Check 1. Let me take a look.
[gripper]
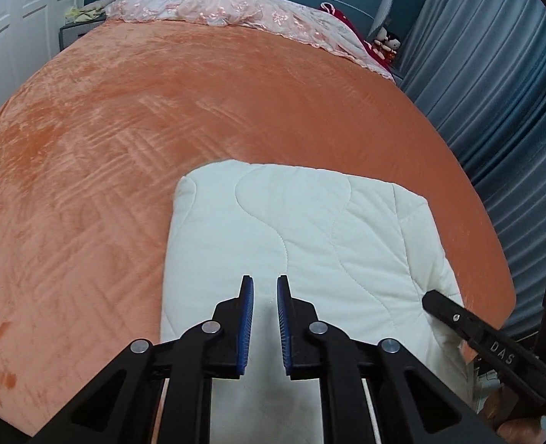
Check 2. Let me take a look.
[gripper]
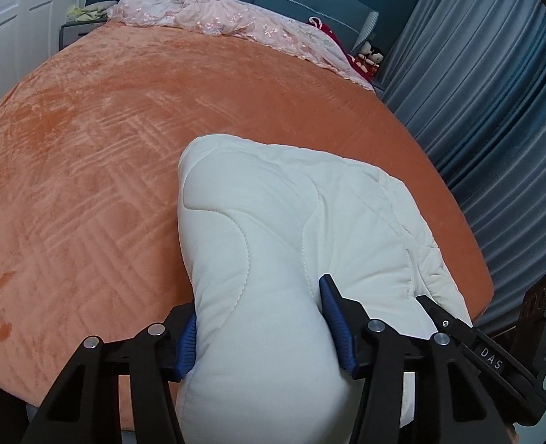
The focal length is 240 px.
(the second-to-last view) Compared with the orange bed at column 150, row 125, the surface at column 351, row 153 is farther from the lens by 130 millimeters.
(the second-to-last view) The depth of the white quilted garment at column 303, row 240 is 174 millimeters.
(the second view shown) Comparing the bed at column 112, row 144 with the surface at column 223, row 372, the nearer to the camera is the surface at column 223, row 372.
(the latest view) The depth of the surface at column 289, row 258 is 119 millimeters.
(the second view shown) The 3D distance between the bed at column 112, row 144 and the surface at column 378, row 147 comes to 760 millimeters.
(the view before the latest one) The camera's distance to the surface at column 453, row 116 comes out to 1117 millimeters.
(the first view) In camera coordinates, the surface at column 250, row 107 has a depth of 456 millimeters.
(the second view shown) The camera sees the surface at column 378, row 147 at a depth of 718 millimeters.
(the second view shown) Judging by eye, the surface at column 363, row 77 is 1263 millimeters from the camera.
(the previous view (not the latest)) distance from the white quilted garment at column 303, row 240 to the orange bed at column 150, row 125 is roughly 349 millimeters
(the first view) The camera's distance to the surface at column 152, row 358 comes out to 61 millimeters.
